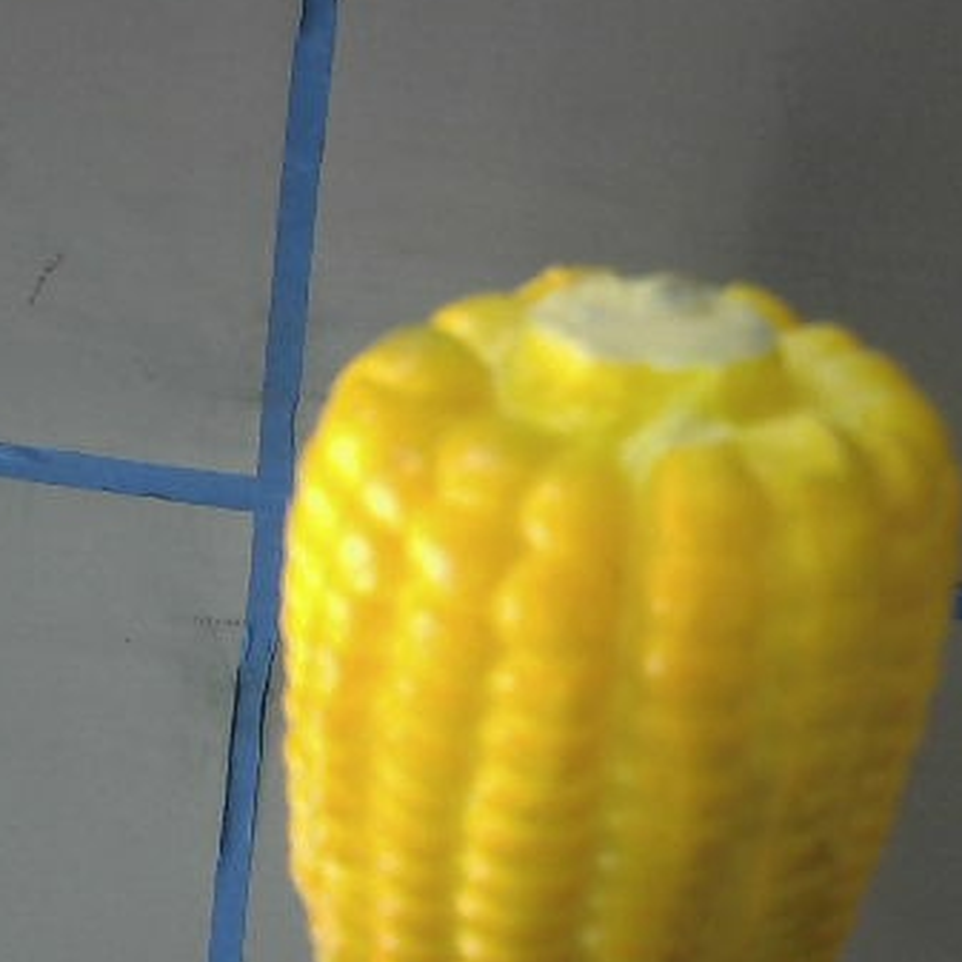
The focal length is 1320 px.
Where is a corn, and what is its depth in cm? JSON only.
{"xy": [629, 526], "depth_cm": 8.8}
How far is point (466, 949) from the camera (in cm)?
9.9
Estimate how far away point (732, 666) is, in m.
0.087
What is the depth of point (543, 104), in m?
0.333
